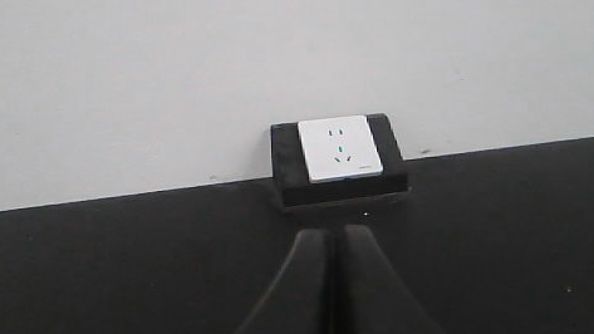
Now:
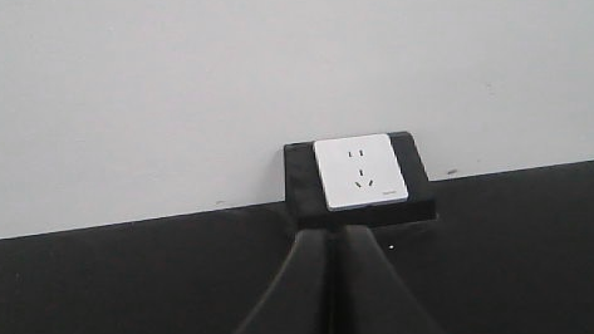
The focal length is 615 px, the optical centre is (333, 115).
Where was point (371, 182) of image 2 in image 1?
[349, 158]
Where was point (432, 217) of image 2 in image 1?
[405, 190]
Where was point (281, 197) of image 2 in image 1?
[269, 173]
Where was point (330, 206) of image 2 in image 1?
[312, 179]
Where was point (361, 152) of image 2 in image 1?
[340, 131]
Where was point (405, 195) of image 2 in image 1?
[379, 169]
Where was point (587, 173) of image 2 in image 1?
[548, 152]
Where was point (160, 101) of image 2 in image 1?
[156, 84]
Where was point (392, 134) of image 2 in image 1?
[370, 116]
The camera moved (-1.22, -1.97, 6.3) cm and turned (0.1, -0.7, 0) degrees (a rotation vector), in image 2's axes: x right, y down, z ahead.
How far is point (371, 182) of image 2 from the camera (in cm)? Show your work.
Same point in image 1: (349, 158)
Lens distortion: small
Without the rotation = (349, 158) rotated by (-0.1, 0.7, 0) degrees = (357, 159)
Disparity in y = 159 - 182 = -23 px
Pixels from centre = 159 - 115 = 44 px
Depth = (focal length * move down - pixels from centre * move ahead) / disparity = (615 * (-1.97) - 44 * 6.3) / (-23) = (-1211.55 - 277.2) / (-23) = -1488.75 / (-23) = 64.7 cm
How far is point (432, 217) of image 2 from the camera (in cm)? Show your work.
Same point in image 1: (405, 190)
Lens distortion: small
Without the rotation = (405, 190) rotated by (-0.1, 0.7, 0) degrees = (413, 191)
Disparity in y = 191 - 217 = -26 px
Pixels from centre = 191 - 115 = 76 px
Depth = (focal length * move down - pixels from centre * move ahead) / disparity = (615 * (-1.97) - 76 * 6.3) / (-26) = (-1211.55 - 478.8) / (-26) = -1690.35 / (-26) = 65.0 cm
